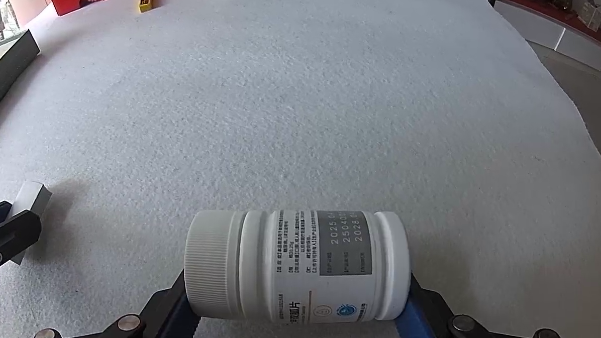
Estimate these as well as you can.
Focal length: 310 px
Let's figure out how wide the white pill bottle near (292, 266) is. (in inches) Number only.
1.4
What depth would a depth sensor at the camera report for the white pill bottle near (292, 266)? (in inches) Number only.
3.4
